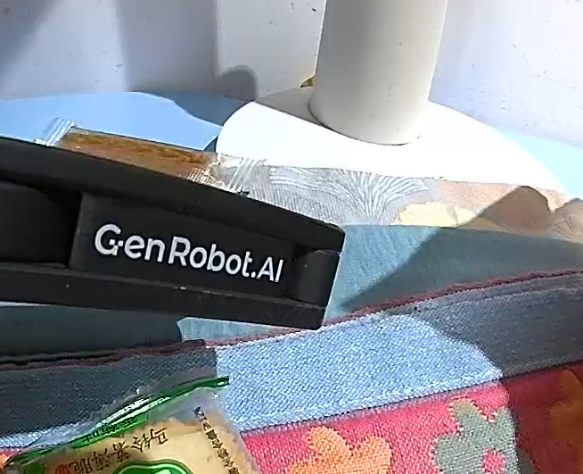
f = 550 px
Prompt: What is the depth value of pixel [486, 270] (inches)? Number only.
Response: 6.0

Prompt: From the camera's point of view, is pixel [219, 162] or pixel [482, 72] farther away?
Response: pixel [482, 72]

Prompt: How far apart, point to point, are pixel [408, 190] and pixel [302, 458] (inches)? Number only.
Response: 4.3

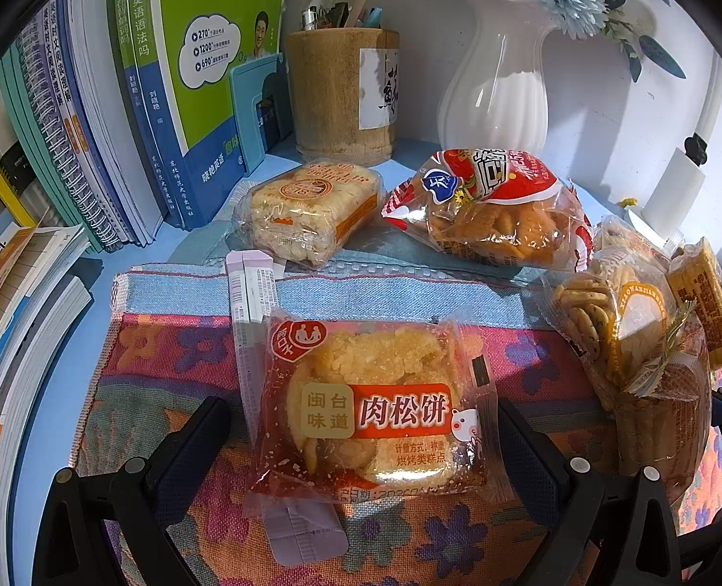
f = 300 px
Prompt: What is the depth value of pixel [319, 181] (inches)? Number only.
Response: 5.8

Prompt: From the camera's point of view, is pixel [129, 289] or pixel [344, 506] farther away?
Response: pixel [129, 289]

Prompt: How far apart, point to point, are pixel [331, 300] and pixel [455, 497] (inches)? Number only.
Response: 3.7

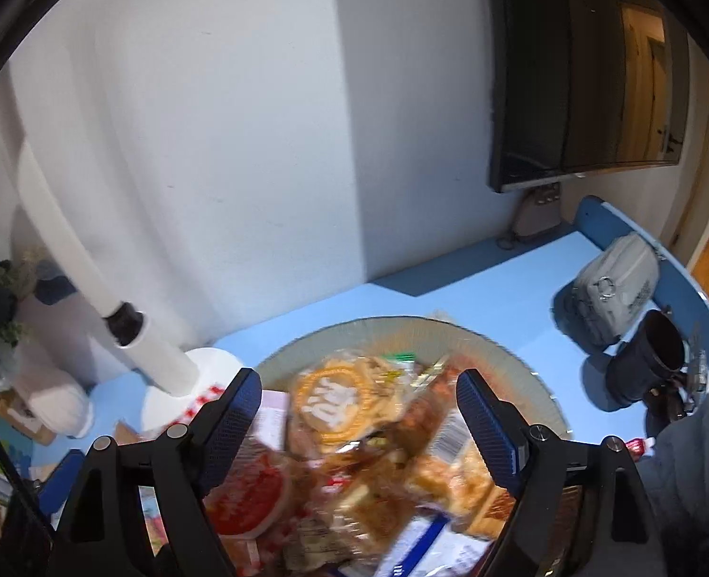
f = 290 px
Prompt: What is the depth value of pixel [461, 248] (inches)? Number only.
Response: 16.1

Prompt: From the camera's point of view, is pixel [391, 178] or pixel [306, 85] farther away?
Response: pixel [391, 178]

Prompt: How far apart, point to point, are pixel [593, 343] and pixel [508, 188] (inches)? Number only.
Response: 8.8

